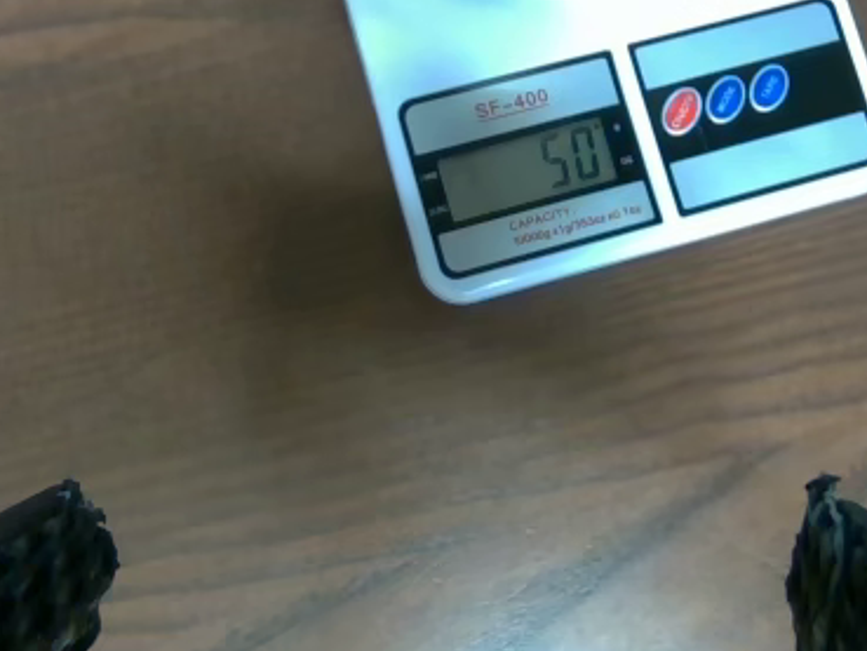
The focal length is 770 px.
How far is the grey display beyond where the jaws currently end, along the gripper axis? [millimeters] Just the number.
148
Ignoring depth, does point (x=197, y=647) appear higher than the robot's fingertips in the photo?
no
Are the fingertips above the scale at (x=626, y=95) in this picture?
no
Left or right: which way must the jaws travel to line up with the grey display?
right
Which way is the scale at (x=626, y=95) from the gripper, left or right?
right
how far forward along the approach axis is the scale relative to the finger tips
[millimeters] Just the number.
160
